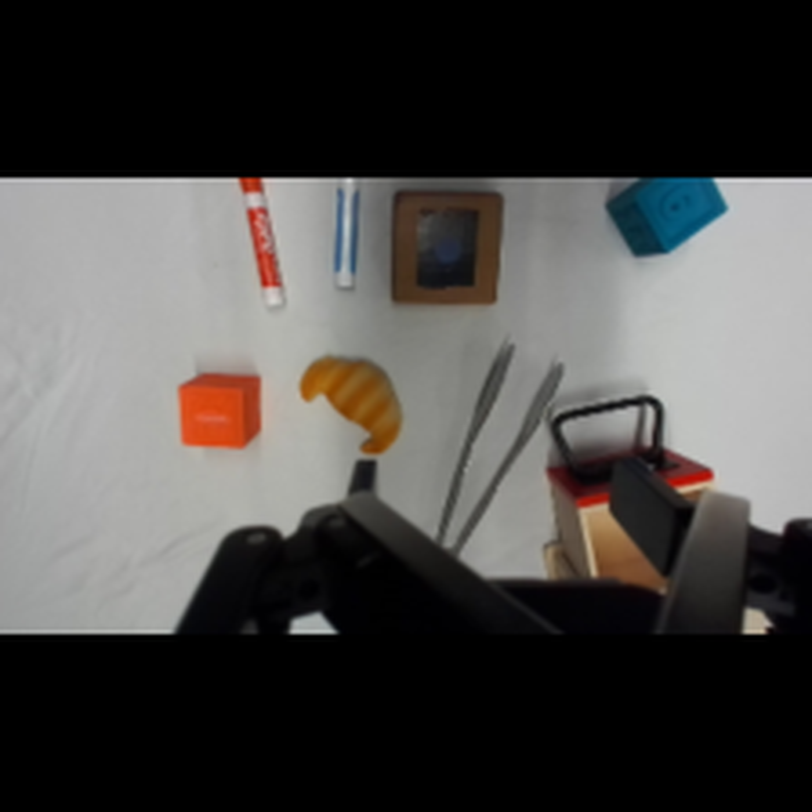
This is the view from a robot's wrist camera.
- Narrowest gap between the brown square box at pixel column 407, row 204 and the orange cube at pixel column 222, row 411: 6 inches
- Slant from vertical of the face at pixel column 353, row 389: 78°
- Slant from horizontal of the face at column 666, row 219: 2°
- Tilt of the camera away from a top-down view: 15°
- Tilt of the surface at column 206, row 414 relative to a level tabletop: 2°
